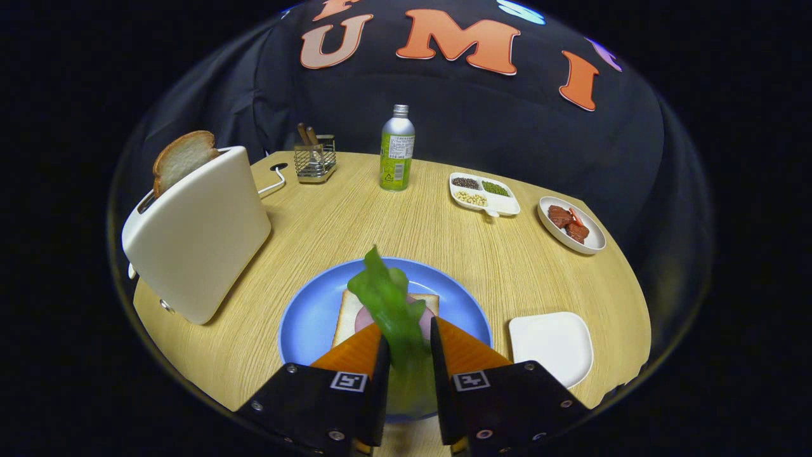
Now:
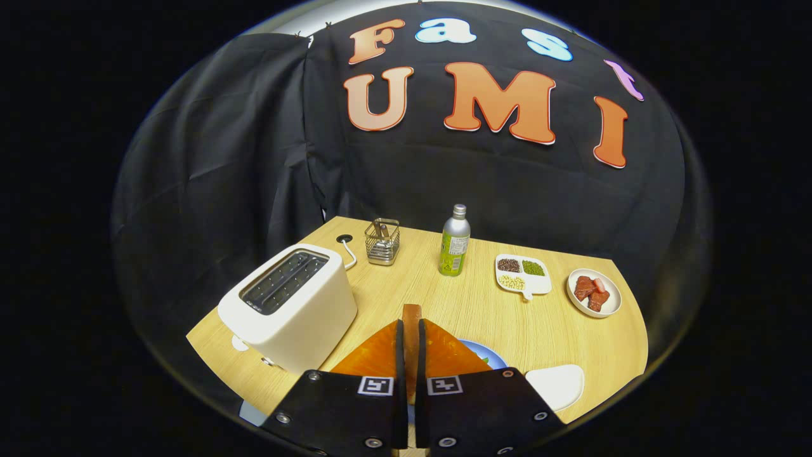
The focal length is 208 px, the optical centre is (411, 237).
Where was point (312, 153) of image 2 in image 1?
[259, 98]
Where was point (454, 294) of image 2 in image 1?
[397, 209]
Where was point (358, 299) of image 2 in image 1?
[275, 219]
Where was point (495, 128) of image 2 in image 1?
[450, 57]
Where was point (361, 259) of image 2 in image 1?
[290, 180]
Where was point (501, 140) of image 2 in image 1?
[457, 68]
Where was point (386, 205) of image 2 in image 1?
hidden
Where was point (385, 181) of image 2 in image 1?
[329, 114]
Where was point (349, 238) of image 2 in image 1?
[283, 166]
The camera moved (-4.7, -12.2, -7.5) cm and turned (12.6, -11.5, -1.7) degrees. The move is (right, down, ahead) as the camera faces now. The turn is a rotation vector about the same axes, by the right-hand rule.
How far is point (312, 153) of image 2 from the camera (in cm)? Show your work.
Same point in image 1: (259, 98)
Lens distortion: too large to triangulate
Depth ~ 84.1 cm
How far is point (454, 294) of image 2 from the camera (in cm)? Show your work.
Same point in image 1: (397, 209)
Lens distortion: too large to triangulate
Depth ~ 44.9 cm
